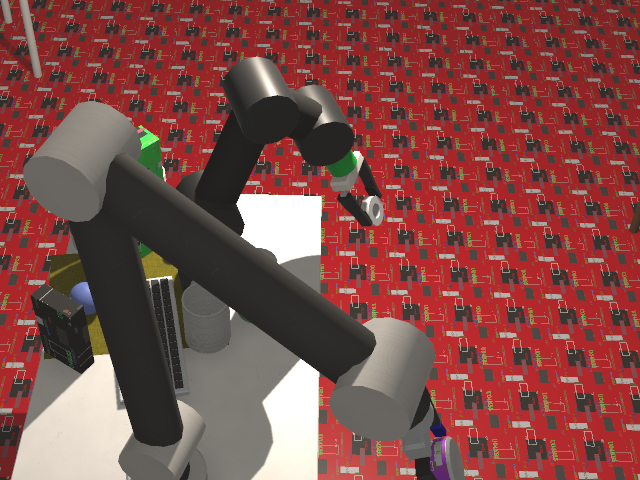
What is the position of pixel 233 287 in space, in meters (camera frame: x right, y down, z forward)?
(-0.108, 0.059, 1.318)

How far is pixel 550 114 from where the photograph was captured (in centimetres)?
378.0

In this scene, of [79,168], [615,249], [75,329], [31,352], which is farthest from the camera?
[615,249]

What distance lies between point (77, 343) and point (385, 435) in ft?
2.735

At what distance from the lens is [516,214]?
11.200 feet

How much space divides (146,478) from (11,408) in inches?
47.00

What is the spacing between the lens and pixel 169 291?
216.8 cm

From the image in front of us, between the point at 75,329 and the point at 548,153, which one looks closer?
the point at 75,329

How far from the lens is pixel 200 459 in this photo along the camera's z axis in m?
1.868

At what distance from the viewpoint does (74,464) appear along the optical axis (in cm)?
189.3

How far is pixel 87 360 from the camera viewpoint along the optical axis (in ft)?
6.652

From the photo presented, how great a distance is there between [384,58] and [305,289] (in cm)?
276.6

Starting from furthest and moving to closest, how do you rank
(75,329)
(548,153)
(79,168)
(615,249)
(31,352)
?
(548,153) → (615,249) → (31,352) → (75,329) → (79,168)

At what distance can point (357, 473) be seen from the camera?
2723 mm

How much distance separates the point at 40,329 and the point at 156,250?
2.510 feet

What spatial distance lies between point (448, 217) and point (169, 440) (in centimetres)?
183.8

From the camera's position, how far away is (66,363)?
204.1cm

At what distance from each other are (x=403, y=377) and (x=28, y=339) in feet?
6.355

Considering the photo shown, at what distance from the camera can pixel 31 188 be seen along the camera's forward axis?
134.1cm

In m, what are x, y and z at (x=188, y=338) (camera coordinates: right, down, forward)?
(-0.257, 0.193, 2.069)

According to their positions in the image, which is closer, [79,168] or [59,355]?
[79,168]

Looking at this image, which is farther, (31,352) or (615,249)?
(615,249)

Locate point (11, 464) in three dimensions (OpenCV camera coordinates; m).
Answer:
(-0.791, 0.576, 2.711)
